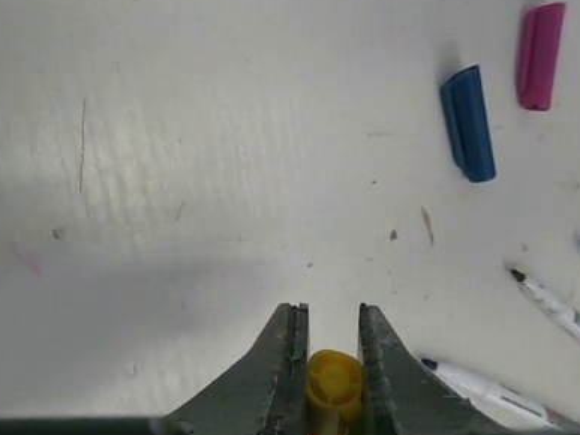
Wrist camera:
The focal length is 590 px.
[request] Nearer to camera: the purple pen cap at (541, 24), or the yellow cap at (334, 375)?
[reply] yellow cap
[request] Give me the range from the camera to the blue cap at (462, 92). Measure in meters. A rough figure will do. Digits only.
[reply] 0.21
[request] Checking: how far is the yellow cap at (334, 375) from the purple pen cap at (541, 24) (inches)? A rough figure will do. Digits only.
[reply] 7
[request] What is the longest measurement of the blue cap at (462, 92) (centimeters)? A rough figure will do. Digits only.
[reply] 4
